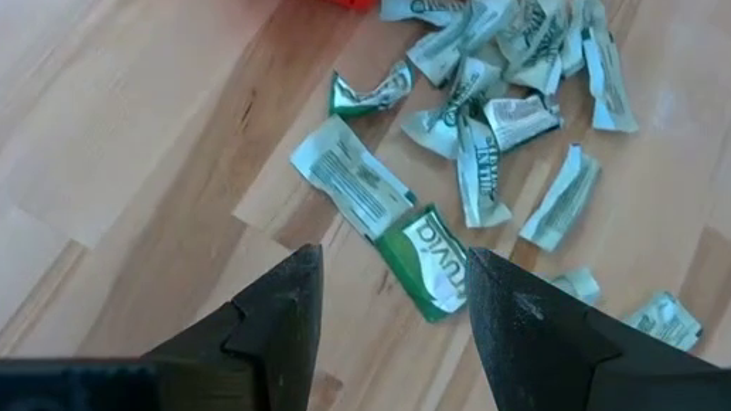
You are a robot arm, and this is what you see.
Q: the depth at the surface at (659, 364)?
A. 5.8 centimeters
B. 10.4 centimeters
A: A
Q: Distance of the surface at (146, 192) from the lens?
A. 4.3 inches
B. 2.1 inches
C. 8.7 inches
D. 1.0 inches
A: C
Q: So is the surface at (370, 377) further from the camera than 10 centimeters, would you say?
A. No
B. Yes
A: B
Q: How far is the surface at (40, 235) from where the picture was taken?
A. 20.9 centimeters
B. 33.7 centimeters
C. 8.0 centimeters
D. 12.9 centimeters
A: A
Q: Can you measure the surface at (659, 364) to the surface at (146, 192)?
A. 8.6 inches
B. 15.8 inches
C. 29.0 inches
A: A
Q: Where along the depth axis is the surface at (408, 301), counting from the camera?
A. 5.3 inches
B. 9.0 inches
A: B
